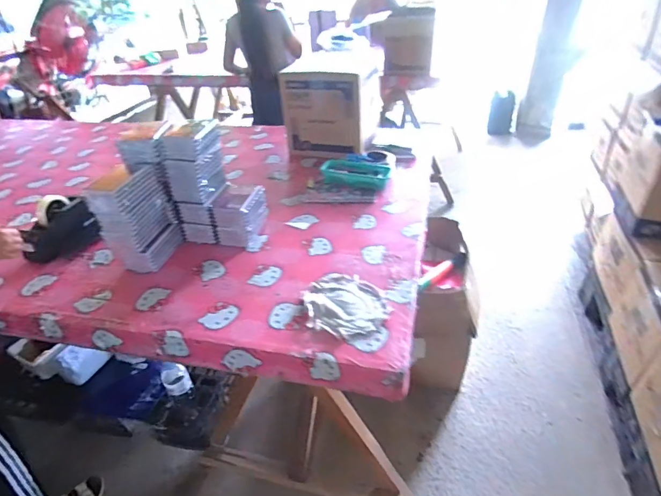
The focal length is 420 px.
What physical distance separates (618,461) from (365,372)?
137.6 cm

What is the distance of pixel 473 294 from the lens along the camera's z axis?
163.8cm

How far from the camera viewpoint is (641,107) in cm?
195.0

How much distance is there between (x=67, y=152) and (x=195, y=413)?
141.9 centimetres

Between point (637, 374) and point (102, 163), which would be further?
point (102, 163)

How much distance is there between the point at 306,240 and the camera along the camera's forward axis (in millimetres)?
1162

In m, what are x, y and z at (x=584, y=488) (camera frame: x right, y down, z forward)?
(0.920, 0.869, 1.510)

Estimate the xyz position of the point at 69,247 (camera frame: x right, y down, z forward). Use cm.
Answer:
(-75.4, -0.2, 120.5)

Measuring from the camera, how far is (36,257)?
114.5 centimetres

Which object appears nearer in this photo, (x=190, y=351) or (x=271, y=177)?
(x=190, y=351)

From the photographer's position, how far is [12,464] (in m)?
1.271

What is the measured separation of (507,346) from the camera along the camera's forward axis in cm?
210.0

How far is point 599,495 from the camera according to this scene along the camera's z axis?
4.876 ft

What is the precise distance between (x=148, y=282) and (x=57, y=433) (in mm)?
1086

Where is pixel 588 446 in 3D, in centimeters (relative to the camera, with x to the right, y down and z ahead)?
(99.7, 76.7, 161.0)

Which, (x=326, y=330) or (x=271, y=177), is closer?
(x=326, y=330)

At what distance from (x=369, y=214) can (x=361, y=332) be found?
1.696 ft

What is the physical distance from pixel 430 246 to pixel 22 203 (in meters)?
1.749

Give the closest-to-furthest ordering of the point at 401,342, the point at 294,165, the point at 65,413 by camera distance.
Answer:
the point at 401,342 < the point at 294,165 < the point at 65,413

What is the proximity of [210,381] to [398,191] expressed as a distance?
93.7cm

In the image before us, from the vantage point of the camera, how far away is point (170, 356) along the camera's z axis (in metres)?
0.932

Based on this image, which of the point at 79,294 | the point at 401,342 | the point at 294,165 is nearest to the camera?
the point at 401,342

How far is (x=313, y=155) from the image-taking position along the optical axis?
1712 mm
